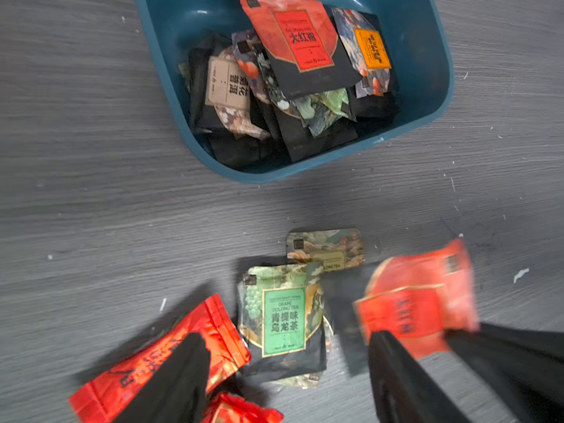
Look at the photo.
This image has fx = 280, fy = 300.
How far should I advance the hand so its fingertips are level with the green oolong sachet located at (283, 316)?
Approximately 10.0 centimeters.
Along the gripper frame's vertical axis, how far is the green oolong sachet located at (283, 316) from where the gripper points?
Down: 10.2 centimeters.
